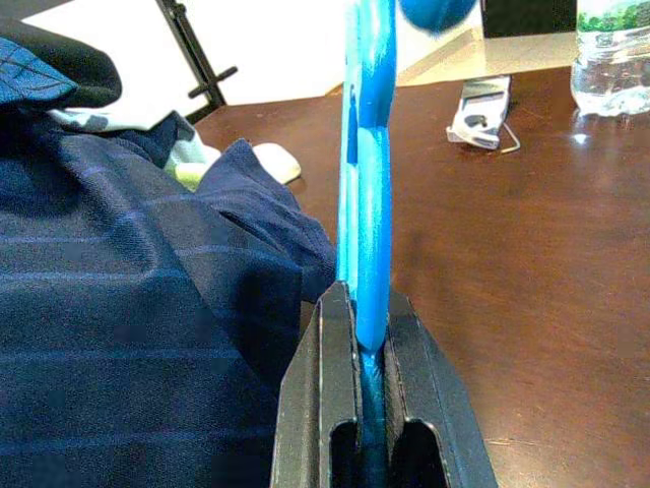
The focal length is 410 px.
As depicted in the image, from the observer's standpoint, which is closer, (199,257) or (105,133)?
(199,257)

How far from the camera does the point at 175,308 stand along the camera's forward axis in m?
0.12

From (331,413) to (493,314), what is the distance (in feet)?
0.70

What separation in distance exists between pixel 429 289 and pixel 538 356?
0.08 meters

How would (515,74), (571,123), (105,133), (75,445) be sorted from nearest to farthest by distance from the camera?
(75,445) → (105,133) → (571,123) → (515,74)

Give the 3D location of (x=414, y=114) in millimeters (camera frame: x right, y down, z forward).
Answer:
(105, -153, 504)

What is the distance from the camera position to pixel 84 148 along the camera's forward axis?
0.453ft

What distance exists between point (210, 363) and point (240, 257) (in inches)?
1.52

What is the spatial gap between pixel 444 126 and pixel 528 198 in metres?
0.16

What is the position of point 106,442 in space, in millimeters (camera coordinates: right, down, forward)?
(-57, 52, 105)

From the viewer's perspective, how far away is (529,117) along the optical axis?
16.57 inches

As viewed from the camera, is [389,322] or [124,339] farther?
[124,339]

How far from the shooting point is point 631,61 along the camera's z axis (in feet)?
1.12

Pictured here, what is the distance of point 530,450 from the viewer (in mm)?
190

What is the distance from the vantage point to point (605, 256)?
0.856 ft

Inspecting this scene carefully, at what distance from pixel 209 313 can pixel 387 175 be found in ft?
0.27

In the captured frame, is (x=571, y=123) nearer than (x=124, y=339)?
No

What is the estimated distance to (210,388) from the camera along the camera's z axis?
4.82 inches

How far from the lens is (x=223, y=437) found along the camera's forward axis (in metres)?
0.12

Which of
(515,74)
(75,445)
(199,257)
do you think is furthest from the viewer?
(515,74)

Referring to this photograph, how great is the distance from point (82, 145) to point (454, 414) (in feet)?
0.46

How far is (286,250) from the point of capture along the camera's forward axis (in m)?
0.23

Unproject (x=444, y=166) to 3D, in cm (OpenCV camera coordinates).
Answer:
(11.2, -7.1, 40.0)
